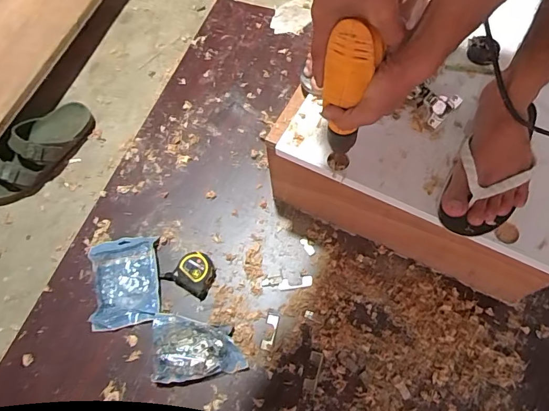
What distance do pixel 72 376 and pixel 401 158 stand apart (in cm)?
67.0

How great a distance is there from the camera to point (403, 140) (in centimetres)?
62.1

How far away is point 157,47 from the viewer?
42.94 inches

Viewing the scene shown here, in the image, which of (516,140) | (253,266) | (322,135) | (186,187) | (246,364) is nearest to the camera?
(516,140)

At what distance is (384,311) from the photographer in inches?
28.86

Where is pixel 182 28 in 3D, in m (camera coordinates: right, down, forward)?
(-0.250, -0.487, 1.113)

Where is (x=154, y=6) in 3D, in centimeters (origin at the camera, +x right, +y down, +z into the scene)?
(-34.3, -57.3, 116.9)

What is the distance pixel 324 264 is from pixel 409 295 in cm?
17.2

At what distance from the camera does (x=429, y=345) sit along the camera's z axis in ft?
2.289

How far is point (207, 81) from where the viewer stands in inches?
39.40

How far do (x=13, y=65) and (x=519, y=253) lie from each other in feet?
3.548

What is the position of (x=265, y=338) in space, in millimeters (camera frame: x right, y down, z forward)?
(-16, 241, 723)

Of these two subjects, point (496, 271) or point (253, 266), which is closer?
point (496, 271)

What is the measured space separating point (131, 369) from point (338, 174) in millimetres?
495

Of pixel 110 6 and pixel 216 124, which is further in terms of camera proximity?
pixel 110 6

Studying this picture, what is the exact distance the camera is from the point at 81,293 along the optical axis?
0.781m

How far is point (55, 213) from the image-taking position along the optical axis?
0.883m

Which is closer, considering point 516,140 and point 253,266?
point 516,140

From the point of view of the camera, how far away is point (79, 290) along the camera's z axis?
30.81 inches

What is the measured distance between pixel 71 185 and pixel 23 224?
12.1cm

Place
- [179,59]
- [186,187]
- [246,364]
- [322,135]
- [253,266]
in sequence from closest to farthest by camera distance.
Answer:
[322,135] → [246,364] → [253,266] → [186,187] → [179,59]

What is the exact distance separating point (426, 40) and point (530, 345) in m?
0.613

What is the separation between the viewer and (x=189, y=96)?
981mm
